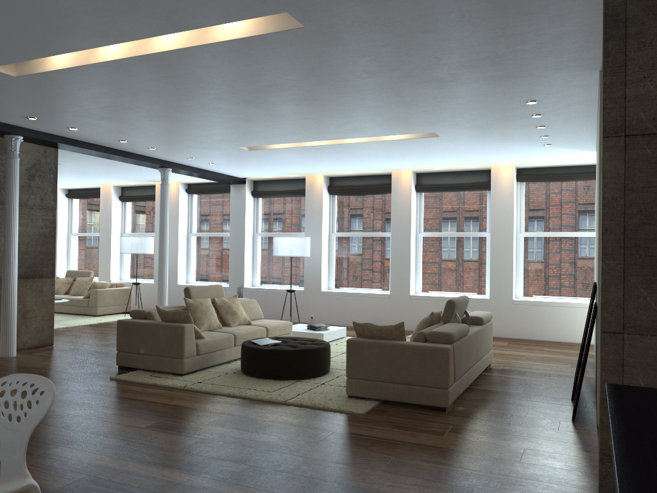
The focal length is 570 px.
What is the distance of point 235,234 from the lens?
40.4 feet

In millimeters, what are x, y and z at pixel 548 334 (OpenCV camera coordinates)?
(3713, 1491, 9615)

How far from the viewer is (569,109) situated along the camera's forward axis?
6086mm

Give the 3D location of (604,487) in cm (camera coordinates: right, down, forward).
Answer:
(142, 123, 292)

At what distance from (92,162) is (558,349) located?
851 cm

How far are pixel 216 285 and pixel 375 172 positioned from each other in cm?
429

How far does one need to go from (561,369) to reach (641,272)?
15.6 ft

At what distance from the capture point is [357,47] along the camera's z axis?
4.38 m

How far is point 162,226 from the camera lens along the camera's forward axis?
10102 mm

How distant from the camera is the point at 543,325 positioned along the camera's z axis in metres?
9.65

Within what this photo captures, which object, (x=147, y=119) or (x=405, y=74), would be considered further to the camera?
(x=147, y=119)

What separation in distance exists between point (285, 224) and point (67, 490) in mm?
9113

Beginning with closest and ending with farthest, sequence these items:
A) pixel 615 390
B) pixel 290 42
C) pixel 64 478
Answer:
pixel 615 390, pixel 64 478, pixel 290 42

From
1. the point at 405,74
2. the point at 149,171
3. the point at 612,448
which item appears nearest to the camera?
the point at 612,448

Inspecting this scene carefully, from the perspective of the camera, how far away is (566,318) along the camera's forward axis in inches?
374

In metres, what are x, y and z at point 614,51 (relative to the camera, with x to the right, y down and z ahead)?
(1.48, -1.01, 2.94)

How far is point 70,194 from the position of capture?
14.7m

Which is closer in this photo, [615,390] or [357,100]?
[615,390]

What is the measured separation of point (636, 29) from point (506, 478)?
271 cm

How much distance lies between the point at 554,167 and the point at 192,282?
26.6 feet

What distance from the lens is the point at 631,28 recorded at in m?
2.91

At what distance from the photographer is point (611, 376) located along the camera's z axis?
291 centimetres

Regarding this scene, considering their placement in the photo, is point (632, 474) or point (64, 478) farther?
point (64, 478)
